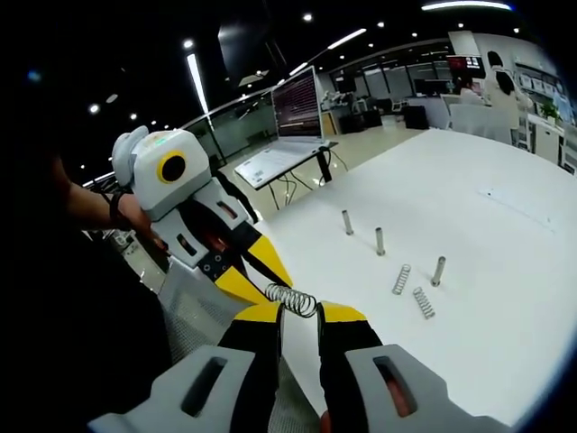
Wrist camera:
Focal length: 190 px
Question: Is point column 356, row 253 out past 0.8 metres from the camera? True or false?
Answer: False

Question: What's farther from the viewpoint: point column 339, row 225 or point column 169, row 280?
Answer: Point column 339, row 225

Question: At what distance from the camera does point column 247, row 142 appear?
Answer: 5.477 metres

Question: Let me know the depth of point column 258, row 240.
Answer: 0.156 metres

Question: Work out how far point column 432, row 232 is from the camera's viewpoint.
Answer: 0.309 metres

